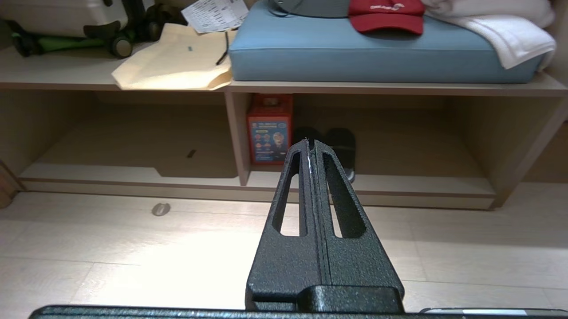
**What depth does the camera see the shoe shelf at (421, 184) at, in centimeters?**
Roughly 92.7 centimeters

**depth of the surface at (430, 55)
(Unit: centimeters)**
Roughly 66.1 centimeters

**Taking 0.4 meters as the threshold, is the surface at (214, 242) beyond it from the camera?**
Yep

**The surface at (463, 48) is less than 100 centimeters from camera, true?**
Yep

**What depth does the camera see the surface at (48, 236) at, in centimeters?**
Roughly 90.0 centimeters

